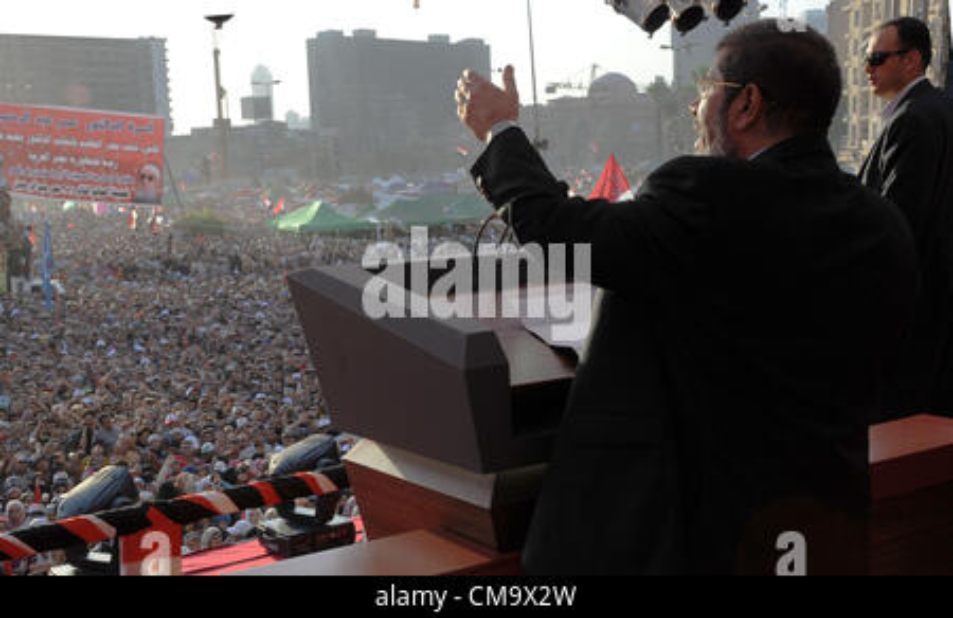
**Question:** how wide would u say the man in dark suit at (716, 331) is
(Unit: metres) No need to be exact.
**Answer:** The estimated width of the man in dark suit at (716, 331) is 0.58 metres.

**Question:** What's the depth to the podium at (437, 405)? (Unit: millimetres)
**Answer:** Along the camera's viewing axis, the podium at (437, 405) is 2994 millimetres out.

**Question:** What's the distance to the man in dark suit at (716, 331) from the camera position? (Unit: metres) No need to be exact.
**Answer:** Relative to the camera, the man in dark suit at (716, 331) sits at a depth of 2.93 metres.

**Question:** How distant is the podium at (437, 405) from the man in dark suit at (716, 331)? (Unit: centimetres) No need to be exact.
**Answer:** The distance of the man in dark suit at (716, 331) from the podium at (437, 405) is about 56 centimetres.

